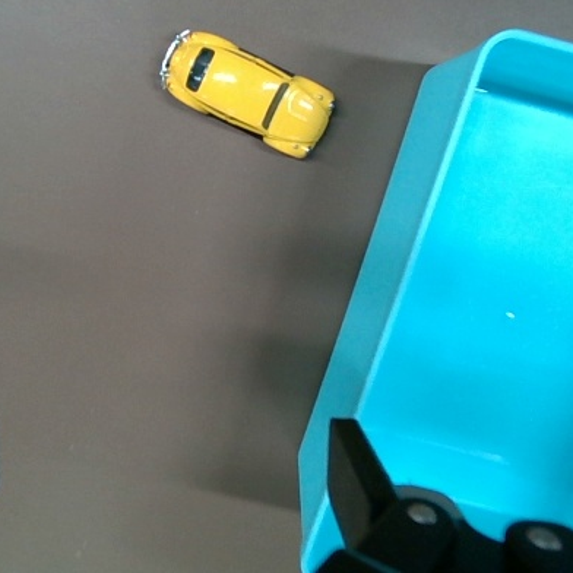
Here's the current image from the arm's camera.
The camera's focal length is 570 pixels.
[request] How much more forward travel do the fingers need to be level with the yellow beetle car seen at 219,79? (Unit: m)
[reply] 0.187
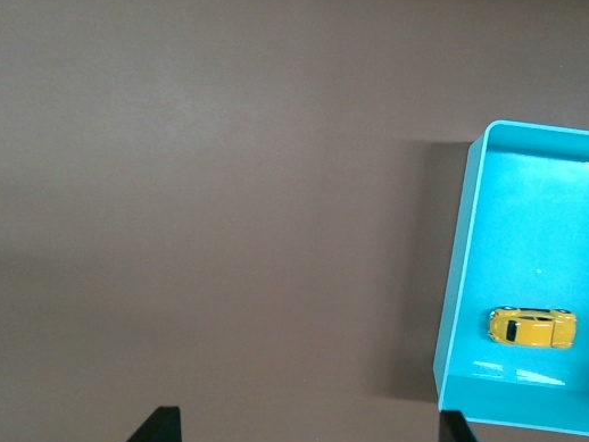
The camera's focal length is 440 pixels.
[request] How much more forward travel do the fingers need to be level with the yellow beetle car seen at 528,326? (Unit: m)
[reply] 0.356
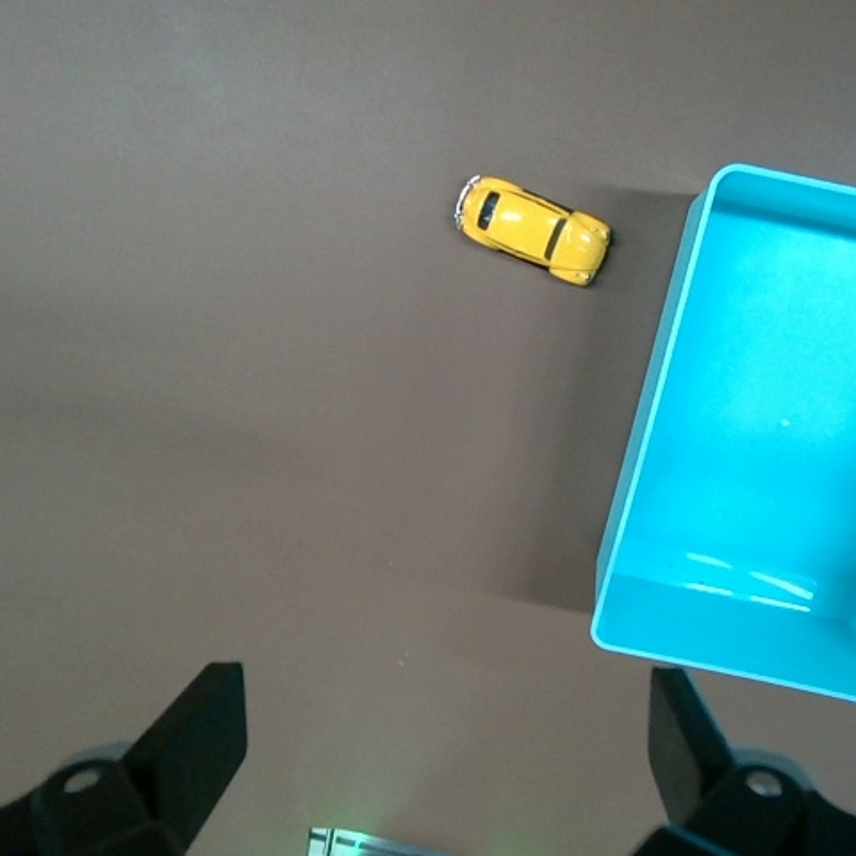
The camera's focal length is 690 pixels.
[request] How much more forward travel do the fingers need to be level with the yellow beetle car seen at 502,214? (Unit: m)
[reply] 0.331
